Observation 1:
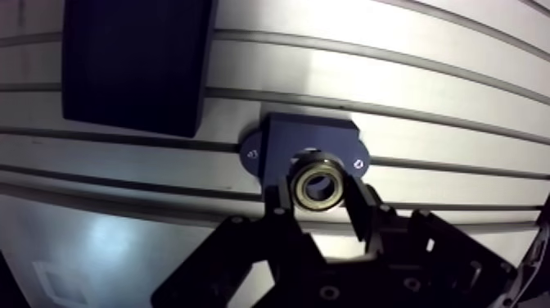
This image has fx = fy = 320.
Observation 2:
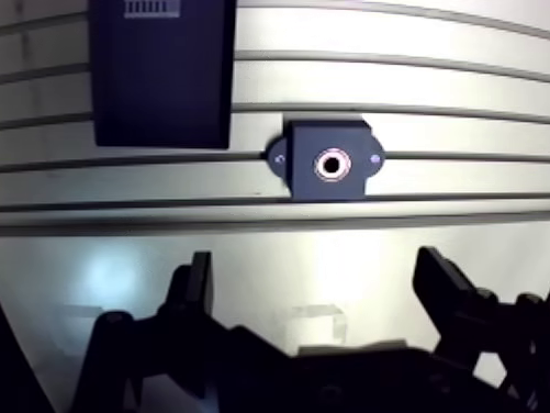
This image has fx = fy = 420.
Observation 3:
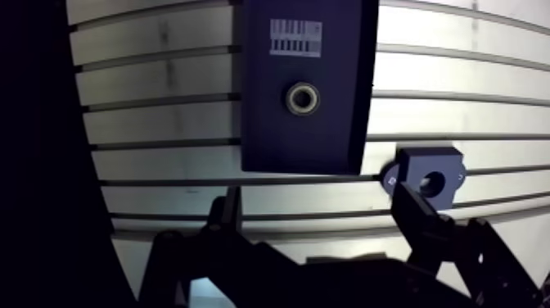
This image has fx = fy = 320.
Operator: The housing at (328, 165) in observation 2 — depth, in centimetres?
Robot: 40.6 cm
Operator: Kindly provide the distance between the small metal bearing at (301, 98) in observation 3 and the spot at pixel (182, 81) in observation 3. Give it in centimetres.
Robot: 12.5 cm
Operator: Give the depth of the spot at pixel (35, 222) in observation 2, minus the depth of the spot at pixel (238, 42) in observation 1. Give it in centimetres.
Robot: 18.5 cm
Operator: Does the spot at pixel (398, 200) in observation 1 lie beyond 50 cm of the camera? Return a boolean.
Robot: false
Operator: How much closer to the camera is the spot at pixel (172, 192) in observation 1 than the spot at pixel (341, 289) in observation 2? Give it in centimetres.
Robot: 19.3 cm
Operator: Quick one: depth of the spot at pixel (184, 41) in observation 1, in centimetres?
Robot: 23.4 cm
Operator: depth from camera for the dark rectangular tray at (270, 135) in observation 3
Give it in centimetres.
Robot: 33.2 cm
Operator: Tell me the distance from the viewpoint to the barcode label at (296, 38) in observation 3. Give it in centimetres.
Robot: 29.2 cm
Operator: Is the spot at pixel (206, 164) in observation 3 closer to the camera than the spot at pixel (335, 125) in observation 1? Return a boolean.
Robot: false
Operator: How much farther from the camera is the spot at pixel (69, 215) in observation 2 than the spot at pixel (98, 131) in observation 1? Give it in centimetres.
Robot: 15.2 cm
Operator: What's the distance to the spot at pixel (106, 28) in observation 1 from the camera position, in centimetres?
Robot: 22.7 cm
